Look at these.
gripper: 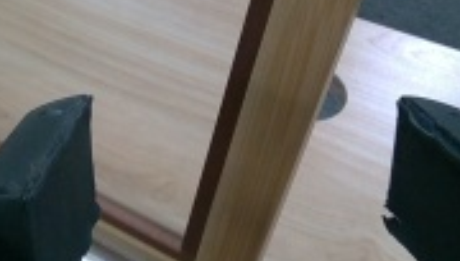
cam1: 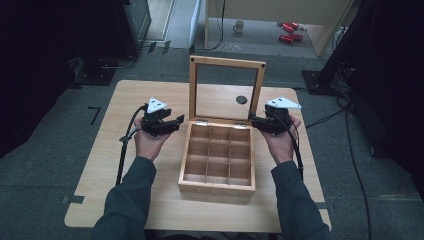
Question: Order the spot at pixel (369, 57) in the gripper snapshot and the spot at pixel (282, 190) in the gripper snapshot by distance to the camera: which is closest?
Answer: The spot at pixel (282, 190) in the gripper snapshot is nearer the lens.

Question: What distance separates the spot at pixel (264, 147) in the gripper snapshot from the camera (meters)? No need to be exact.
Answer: Approximately 0.15 meters.

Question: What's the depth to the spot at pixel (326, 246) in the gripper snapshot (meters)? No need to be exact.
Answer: Maybe 0.28 meters.

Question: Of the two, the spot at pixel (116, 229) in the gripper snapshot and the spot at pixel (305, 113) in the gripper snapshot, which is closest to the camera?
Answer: It looks like the spot at pixel (305, 113) in the gripper snapshot is nearer.

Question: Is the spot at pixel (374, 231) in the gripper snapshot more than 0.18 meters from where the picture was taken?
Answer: yes

